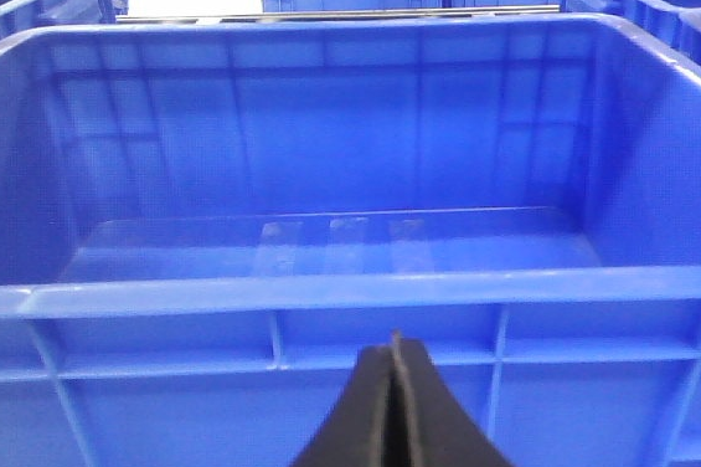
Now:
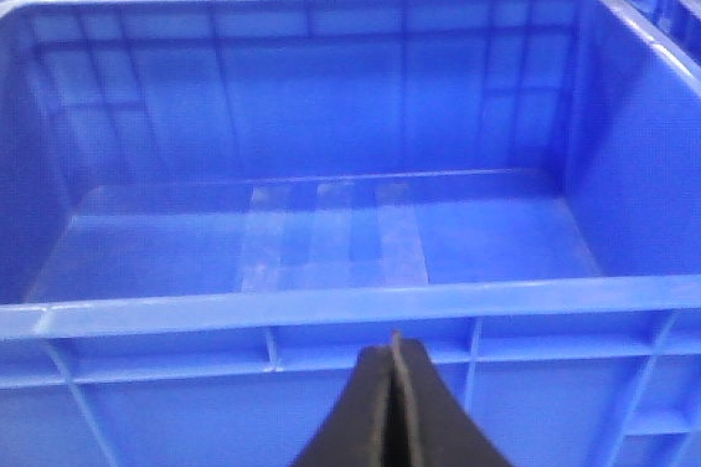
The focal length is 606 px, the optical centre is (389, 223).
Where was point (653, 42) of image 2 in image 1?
[674, 63]
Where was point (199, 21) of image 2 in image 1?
[216, 52]
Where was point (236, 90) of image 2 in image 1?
[250, 121]
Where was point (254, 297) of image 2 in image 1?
[259, 281]
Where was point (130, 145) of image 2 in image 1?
[142, 178]
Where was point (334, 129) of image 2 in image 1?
[348, 162]
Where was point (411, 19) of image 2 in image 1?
[426, 50]
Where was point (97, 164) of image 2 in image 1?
[108, 197]
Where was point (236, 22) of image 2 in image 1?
[253, 53]
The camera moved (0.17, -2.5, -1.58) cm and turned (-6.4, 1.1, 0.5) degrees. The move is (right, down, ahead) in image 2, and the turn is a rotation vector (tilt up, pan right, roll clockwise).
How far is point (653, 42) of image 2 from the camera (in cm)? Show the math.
In image 1: (674, 63)
Lens distortion: small
Without the rotation = (674, 63) rotated by (6.4, -1.1, -0.5) degrees = (668, -13)
Disparity in y = -13 − 42 = -55 px
Pixels from centre = -13 − 223 = -236 px
Depth = (focal length × move down − pixels from centre × move ahead) / disparity = (606 × (-2.5) − (-236) × (-1.58)) / (-55) = (-1515 − 372.88) / (-55) = -1887.88 / (-55) = 34.3 cm
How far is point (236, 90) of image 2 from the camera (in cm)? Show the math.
In image 1: (250, 121)
Lens distortion: small
Without the rotation = (250, 121) rotated by (6.4, -1.1, -0.5) degrees = (233, 50)
Disparity in y = 50 − 90 = -40 px
Pixels from centre = 50 − 223 = -173 px
Depth = (focal length × move down − pixels from centre × move ahead) / disparity = (606 × (-2.5) − (-173) × (-1.58)) / (-40) = (-1515 − 273.34) / (-40) = -1788.34 / (-40) = 44.7 cm
